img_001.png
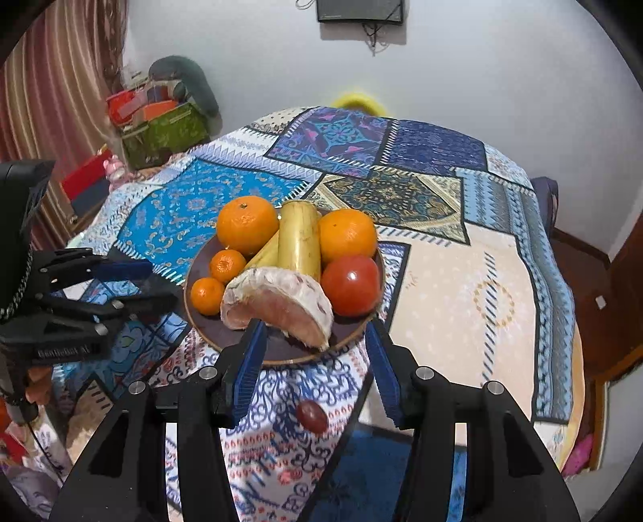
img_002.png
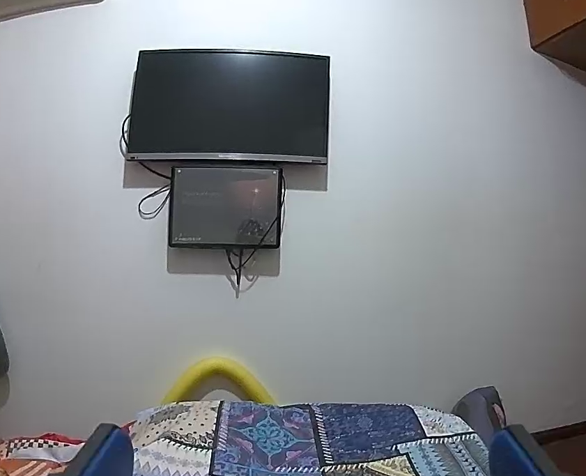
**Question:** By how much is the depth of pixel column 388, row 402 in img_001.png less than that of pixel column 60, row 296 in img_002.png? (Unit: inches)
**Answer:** 55.0 in.

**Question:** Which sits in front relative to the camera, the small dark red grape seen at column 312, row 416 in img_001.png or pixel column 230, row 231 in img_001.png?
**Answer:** The small dark red grape seen at column 312, row 416 in img_001.png.

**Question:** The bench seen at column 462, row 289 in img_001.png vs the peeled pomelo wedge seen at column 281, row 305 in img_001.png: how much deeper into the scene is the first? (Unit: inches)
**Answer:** Around 2.5 in.

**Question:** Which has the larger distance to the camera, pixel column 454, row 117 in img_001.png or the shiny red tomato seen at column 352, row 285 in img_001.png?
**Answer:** Pixel column 454, row 117 in img_001.png.

